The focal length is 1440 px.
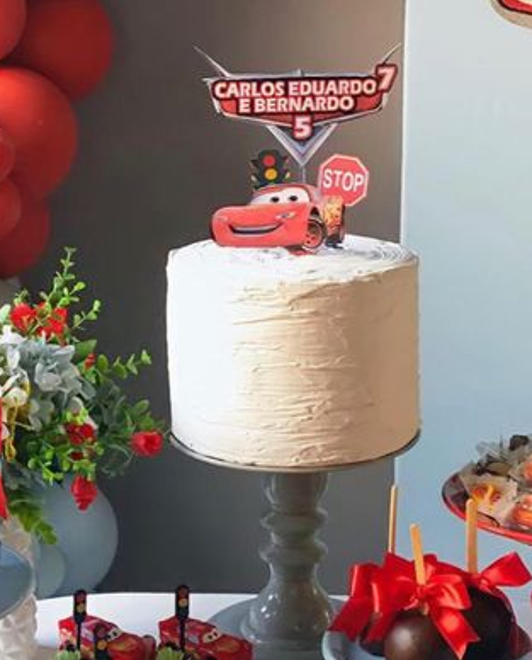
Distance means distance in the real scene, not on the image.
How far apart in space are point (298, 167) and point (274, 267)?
7.8 inches

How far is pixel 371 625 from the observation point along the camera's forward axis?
157 centimetres

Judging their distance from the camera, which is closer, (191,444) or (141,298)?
(191,444)

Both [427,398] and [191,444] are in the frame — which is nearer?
[191,444]

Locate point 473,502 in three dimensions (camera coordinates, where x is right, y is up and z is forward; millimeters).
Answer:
(237, -197, 1639)

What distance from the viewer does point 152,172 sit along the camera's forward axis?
9.20 feet

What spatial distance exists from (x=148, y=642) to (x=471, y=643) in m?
0.39

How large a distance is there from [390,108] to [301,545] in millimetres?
1200

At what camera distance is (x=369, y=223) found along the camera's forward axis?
2.81 meters

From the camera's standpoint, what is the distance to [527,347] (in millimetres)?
2408

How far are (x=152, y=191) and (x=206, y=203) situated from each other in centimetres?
11

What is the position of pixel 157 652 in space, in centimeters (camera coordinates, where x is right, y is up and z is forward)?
(-12, -37, 166)

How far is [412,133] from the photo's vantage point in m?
2.35

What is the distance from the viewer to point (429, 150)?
2357mm

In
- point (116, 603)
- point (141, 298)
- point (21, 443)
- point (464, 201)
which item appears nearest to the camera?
point (21, 443)

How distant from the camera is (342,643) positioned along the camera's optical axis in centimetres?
159

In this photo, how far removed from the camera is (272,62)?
8.99 ft

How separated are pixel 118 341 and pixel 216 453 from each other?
126 cm

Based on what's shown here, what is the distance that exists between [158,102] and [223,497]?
0.80 m

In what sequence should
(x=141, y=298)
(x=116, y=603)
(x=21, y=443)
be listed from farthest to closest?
(x=141, y=298)
(x=116, y=603)
(x=21, y=443)

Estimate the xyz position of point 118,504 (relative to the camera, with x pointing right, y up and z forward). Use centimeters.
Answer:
(-30, -35, 296)

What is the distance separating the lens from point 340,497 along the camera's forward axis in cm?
285
